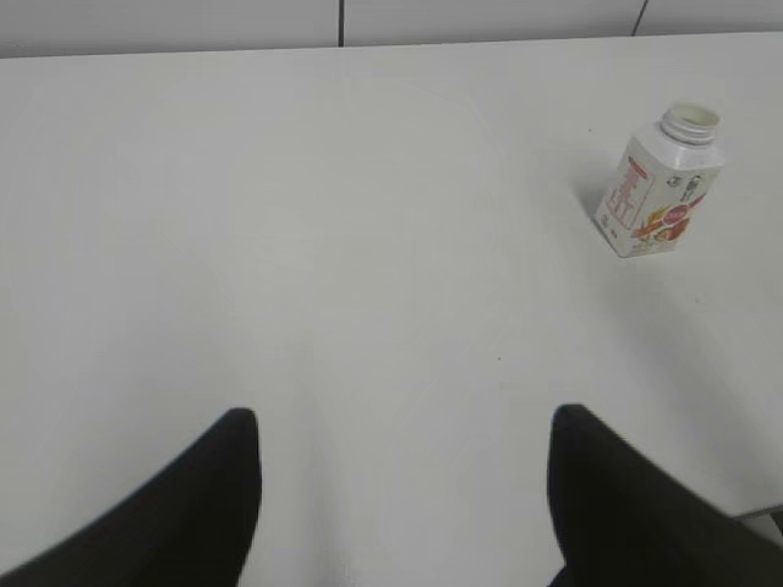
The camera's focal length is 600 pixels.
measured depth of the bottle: 41.4 centimetres
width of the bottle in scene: 6.2 centimetres
